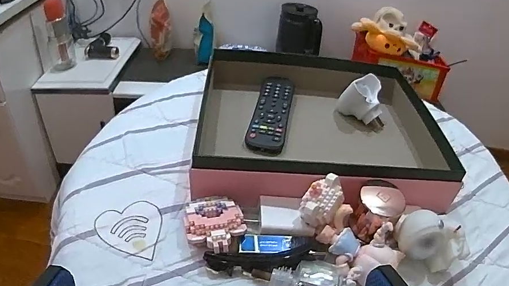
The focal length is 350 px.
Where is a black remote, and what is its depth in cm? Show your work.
Position in the image: (271, 116)
Edges: (252, 111), (289, 119)
Size in pixels = √((289 - 252)² + (119 - 111)²) = 38 px
Physical size ≈ 4.7 cm
Distance from the camera = focal length × physical size / size in pixels = 350 × 4.7 / 38 = 43.3 cm
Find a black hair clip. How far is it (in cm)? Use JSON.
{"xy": [254, 256], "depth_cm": 28.1}
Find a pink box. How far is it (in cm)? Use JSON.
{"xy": [245, 182], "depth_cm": 31.7}
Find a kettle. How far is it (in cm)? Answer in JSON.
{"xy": [300, 29], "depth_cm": 109.3}
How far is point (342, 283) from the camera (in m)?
0.266
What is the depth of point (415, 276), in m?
0.274
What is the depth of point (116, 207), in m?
0.330
